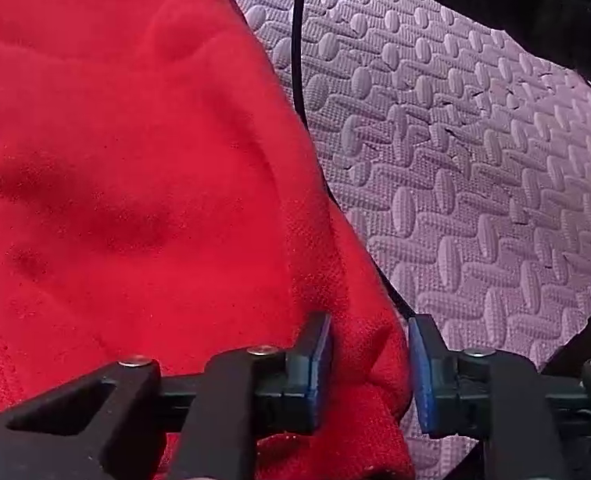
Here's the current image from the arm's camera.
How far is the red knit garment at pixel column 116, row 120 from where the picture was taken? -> 9.0 inches
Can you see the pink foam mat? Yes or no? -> Yes
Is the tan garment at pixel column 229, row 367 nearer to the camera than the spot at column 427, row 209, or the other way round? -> Not visible
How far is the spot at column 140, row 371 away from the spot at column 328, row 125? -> 9.8 inches
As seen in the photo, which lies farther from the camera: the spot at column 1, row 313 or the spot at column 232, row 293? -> The spot at column 232, row 293
